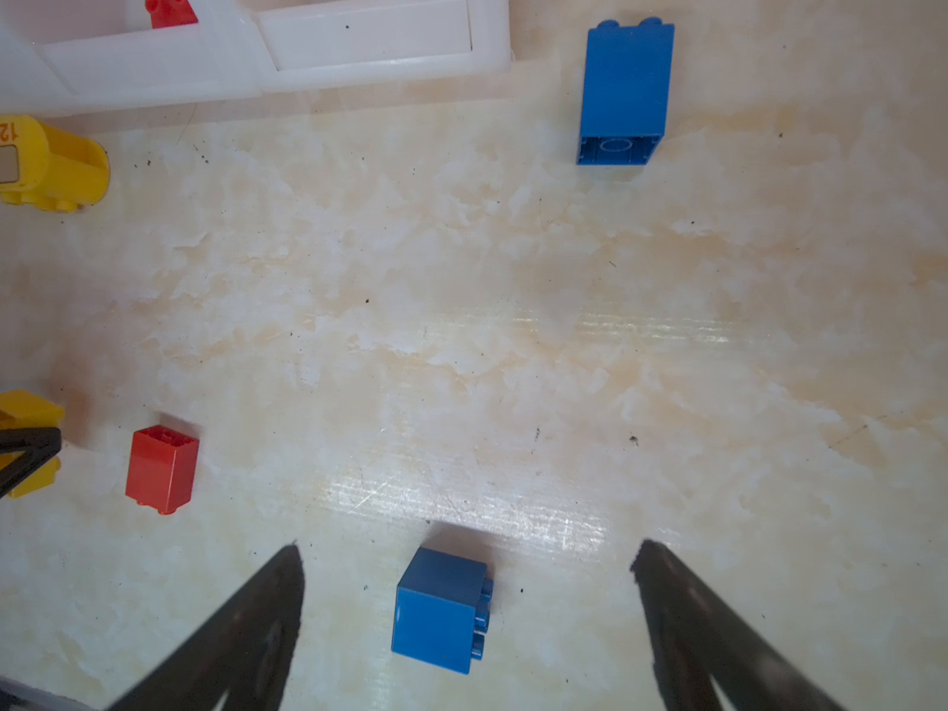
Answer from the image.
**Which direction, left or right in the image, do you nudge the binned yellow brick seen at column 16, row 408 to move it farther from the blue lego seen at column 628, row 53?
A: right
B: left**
B: left

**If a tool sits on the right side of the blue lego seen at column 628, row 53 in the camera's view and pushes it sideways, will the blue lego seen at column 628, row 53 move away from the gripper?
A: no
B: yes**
A: no

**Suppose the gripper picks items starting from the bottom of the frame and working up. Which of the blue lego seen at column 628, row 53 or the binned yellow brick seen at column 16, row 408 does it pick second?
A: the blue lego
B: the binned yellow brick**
A: the blue lego

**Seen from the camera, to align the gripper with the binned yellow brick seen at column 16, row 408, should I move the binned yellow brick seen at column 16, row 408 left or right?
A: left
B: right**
B: right

